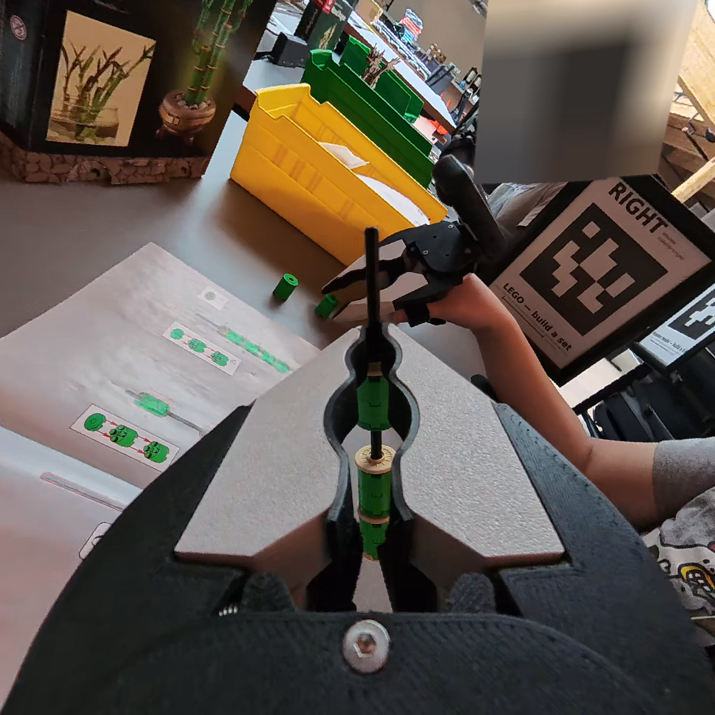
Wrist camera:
Query: Check which of the yellow bin at (329, 176) and the bamboo stalk at (373, 483) is farther from the camera.
Result: The yellow bin.
Query: farther from camera: the spot at pixel (128, 49) than the spot at pixel (546, 519)? True or false?
Result: True
Query: What distance separates the spot at pixel (470, 299) from the camera? Give it in cm. Roughly is fine.
Result: I'd say 44 centimetres.
Query: how far away is the bamboo stalk at (373, 483) from the spot at pixel (283, 536)
Give it in cm. Roughly is fine.
Result: 9 centimetres or so.
